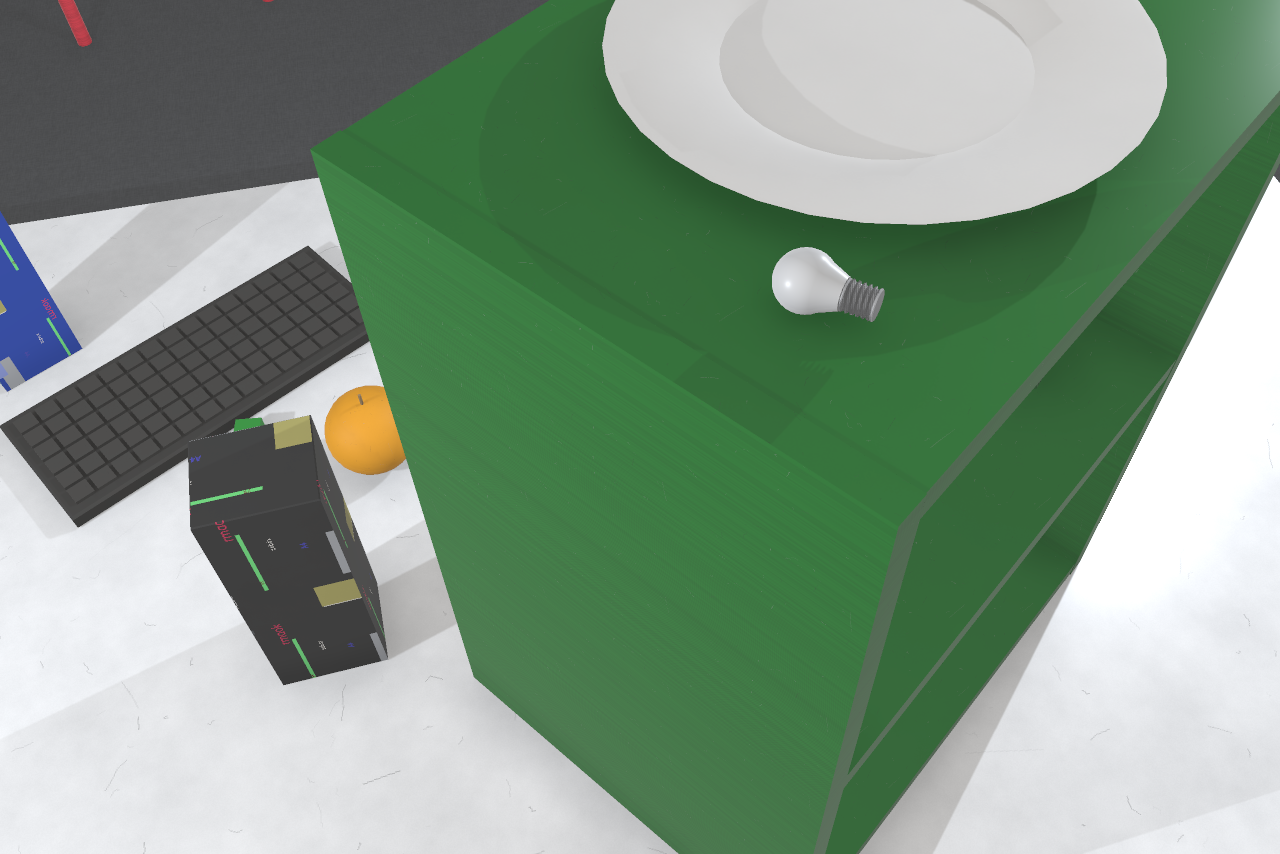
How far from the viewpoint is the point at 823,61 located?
48.2cm

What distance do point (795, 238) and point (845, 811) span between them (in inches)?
17.75

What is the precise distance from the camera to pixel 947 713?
0.78m

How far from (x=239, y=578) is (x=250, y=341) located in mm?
350

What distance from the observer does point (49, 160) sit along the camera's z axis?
2179mm

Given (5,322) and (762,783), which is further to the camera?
(5,322)

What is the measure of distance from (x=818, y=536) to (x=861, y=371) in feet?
0.18

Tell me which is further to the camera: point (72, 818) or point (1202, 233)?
point (72, 818)

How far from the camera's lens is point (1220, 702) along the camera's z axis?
796mm

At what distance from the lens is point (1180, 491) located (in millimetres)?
903

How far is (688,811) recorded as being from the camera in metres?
0.67

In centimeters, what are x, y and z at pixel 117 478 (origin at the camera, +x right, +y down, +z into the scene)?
(-40.9, 4.0, 92.2)

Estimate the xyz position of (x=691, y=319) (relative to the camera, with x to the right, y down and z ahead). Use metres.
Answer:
(0.018, -0.037, 0.400)

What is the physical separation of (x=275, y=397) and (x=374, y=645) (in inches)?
10.64

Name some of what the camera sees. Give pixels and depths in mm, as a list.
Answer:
- keyboard (188,384): 977 mm
- bulb (822,286): 384 mm

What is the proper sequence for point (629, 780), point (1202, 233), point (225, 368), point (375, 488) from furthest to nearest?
point (225, 368) > point (375, 488) > point (629, 780) > point (1202, 233)

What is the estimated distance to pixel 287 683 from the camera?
82.2cm

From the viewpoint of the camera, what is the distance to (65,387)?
0.98 metres
